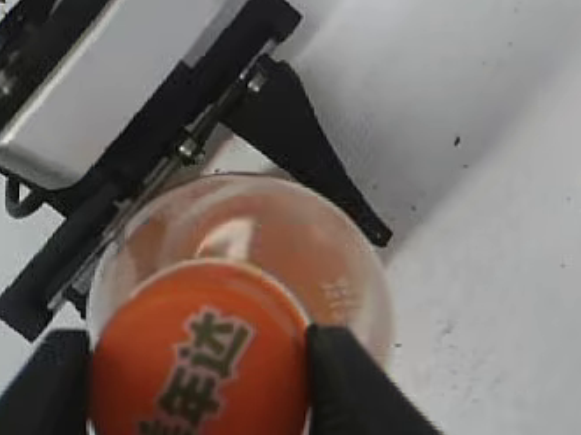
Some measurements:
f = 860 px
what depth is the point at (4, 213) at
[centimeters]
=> Depth: 35 cm.
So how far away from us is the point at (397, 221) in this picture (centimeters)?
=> Maybe 34 cm.
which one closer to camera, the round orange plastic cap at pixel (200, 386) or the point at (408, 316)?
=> Should be the round orange plastic cap at pixel (200, 386).
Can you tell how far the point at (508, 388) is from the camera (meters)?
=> Approximately 0.34 m.
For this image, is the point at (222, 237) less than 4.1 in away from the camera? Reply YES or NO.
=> NO
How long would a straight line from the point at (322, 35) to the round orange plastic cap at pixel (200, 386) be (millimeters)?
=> Estimated: 257 mm.
